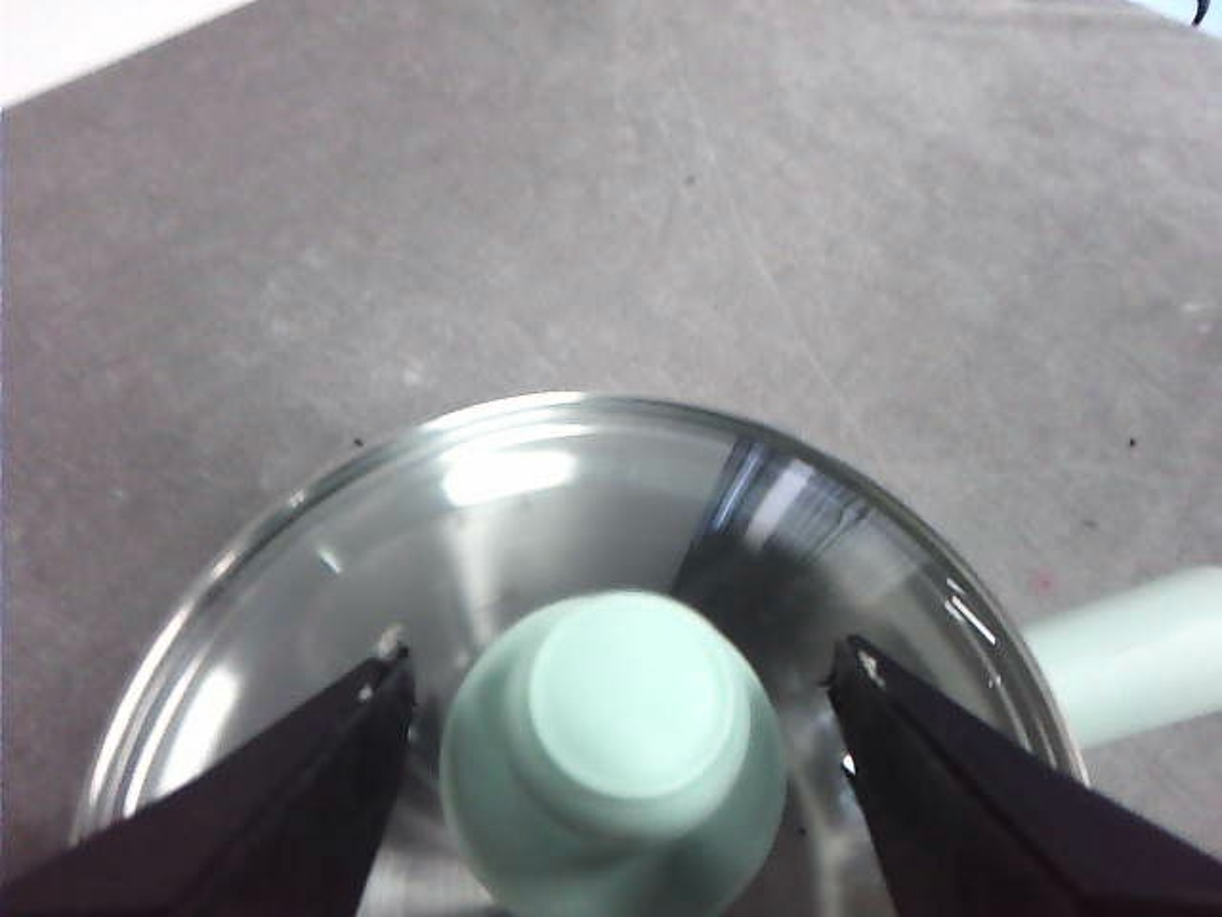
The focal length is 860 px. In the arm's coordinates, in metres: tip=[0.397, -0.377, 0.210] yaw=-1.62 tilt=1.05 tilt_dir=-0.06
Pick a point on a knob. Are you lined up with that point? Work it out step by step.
Knob: at (623, 744)
Where the gripper would land if it went straight down: (632, 667)
Gap right in the picture ≈ -0.001 m
Gap up in the picture ≈ -0.015 m
Picture right, in the arm's axes = (cos(yaw), sin(yaw)) = (cos(-1.62), sin(-1.62)) = (-0.049, -0.999)
Picture up, in the arm's axes = (-sin(yaw), cos(yaw)) = (0.999, -0.049)
Move = gap right × picture right + gap up × picture up = -0.001 × (-0.049, -0.999) + (-0.015) × (0.999, -0.049) = (-0.015, 0.002) m
New position = tip + move = (0.397, -0.377) + (-0.015, 0.002) = (0.382, -0.375) m
Distance to move = √((-0.015)² + 0.002²) = 0.015 m
Lined up (within 0.02 m)? 0.015 < 0.02, so yes
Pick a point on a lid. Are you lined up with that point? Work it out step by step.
Lid: at (554, 497)
Where the gripper would land if it went straight down: (632, 667)
Gap right in the picture ≈ -0.016 m
Gap up in the picture ≈ 0.051 m
Picture right, in the arm's axes = (cos(yaw), sin(yaw)) = (cos(-1.62), sin(-1.62)) = (-0.049, -0.999)
Picture up, in the arm's axes = (-sin(yaw), cos(yaw)) = (0.999, -0.049)
Move = gap right × picture right + gap up × picture up = -0.016 × (-0.049, -0.999) + 0.051 × (0.999, -0.049) = (0.052, 0.013) m
New position = tip + move = (0.397, -0.377) + (0.052, 0.013) = (0.449, -0.364) m
Distance to move = √(0.052² + 0.013²) = 0.054 m
Lined up (within 0.02 m)? 0.054 ≥ 0.02, so no
